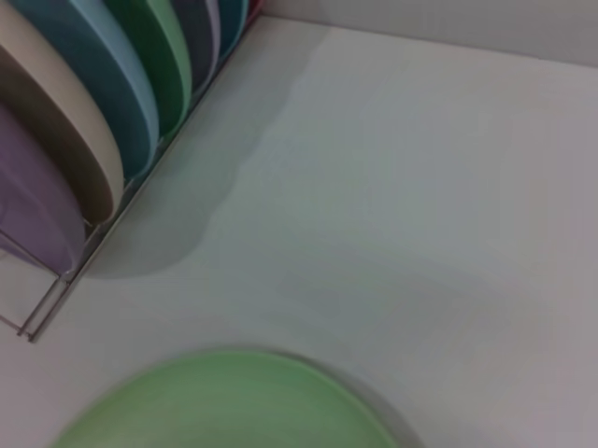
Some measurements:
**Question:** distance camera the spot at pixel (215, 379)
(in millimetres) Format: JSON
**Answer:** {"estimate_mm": 297}

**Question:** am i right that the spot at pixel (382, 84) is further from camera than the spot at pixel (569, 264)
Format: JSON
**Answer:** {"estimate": true}

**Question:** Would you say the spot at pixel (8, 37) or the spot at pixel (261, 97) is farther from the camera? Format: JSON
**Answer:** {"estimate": "spot at pixel (261, 97)"}

